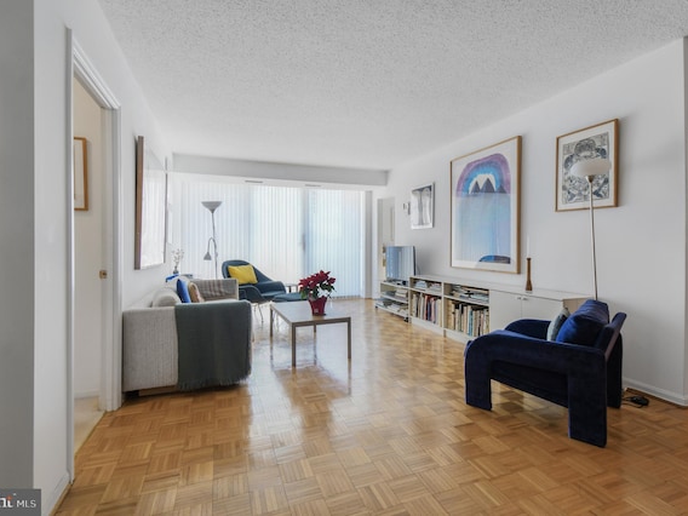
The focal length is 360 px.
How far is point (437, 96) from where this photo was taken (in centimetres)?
354

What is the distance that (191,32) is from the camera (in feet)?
8.19

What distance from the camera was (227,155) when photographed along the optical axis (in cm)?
588

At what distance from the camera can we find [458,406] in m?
2.58

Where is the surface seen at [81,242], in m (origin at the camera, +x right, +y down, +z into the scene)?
(-1.99, -0.11, 2.75)

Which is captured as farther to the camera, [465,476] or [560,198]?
[560,198]

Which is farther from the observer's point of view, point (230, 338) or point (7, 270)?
point (230, 338)

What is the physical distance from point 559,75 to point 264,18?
2.48 metres

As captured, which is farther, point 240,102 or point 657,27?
point 240,102

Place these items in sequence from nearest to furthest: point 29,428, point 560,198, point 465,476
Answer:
point 29,428, point 465,476, point 560,198

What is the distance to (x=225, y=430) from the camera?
2259 mm

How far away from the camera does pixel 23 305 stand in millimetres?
1413

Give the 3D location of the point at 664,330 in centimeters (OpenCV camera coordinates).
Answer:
(237, 53, 265)

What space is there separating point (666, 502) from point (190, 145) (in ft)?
19.4

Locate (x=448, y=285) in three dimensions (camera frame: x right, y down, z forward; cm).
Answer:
(134, 35, 460)

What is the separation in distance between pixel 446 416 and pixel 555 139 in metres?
2.82

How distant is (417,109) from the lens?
12.8 ft

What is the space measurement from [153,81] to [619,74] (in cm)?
400

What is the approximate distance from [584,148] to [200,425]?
379 cm

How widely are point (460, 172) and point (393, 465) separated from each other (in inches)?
155

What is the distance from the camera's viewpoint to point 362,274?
7889 millimetres

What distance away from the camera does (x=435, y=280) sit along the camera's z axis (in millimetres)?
4722

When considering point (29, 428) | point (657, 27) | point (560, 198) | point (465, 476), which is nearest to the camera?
point (29, 428)
